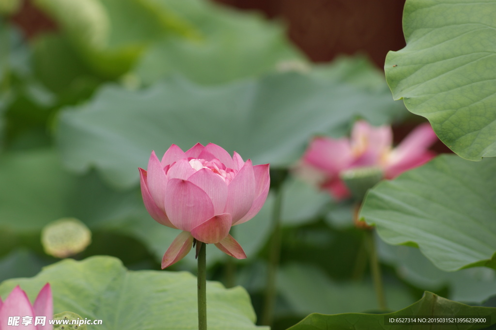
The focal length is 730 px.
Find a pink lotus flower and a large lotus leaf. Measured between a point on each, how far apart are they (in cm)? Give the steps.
Pink lotus flower: at (365, 154), depth ≈ 110.9 cm
Large lotus leaf: at (210, 120), depth ≈ 114.7 cm
Gap across the image ≈ 24.2 cm
Depth gap = 114.7 - 110.9 = 3.8 cm
Straight-line distance = √(gap across the image² + depth gap²) = √(24.2² + 3.8²) = 24.5 cm
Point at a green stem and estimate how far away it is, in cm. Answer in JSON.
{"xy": [273, 262], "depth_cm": 105.7}
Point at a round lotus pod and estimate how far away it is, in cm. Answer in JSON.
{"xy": [65, 238], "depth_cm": 91.8}
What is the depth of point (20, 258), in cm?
99.3
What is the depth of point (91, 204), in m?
1.189
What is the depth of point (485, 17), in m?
0.729
